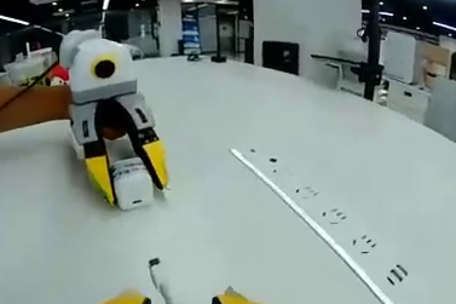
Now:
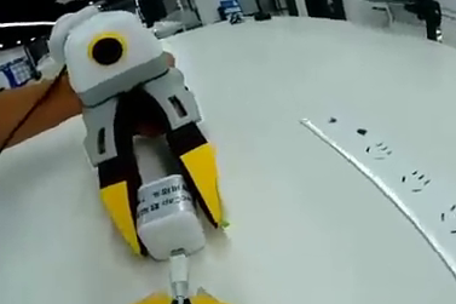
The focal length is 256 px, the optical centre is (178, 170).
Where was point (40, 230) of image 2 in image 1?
[14, 202]
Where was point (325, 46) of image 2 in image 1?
[266, 95]
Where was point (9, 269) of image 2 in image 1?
out of view
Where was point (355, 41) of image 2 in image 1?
[294, 94]
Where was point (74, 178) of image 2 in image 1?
[43, 167]
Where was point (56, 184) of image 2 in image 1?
[26, 170]
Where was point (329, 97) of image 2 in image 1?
[256, 135]
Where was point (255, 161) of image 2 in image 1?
[190, 171]
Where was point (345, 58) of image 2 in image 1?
[279, 107]
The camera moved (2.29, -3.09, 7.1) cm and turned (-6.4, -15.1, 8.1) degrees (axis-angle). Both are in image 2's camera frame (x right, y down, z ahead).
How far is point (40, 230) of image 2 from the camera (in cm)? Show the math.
In image 1: (14, 202)
Lens distortion: too large to triangulate
Estimated depth ~ 21.7 cm
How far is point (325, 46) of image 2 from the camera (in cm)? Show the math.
In image 1: (266, 95)
Lens distortion: too large to triangulate
Estimated depth ~ 43.5 cm
